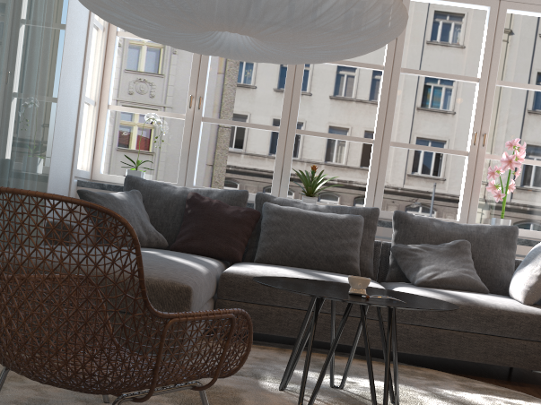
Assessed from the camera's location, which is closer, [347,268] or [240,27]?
[240,27]

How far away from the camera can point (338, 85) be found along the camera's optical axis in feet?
200

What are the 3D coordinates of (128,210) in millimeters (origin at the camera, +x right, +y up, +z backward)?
(-863, -49, -4854)

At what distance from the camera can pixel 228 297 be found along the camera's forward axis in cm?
426

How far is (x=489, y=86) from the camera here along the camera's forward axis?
5.75m

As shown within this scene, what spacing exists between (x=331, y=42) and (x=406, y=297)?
109 centimetres

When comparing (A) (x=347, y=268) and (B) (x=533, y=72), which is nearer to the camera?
(A) (x=347, y=268)

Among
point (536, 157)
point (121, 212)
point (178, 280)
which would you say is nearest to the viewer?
point (178, 280)

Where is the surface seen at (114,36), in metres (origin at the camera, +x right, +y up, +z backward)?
(-1.13, 1.19, -5.86)

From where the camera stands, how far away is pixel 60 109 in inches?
196

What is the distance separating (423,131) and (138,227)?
181 ft

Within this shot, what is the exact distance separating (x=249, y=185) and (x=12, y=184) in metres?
58.0

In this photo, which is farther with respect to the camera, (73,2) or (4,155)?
(73,2)

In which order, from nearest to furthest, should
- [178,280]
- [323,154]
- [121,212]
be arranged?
[178,280]
[121,212]
[323,154]

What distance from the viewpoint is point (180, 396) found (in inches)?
117

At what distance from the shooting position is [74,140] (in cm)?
534

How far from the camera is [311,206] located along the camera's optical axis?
5.22 meters

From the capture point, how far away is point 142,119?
2505 inches

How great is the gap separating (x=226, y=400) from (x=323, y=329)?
1.34 metres

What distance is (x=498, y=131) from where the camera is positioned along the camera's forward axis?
179ft

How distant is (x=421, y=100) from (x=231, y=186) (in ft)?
52.1

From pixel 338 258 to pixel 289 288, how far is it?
1.94 meters

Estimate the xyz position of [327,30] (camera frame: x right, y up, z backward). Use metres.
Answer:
(0.22, 0.67, -3.16)
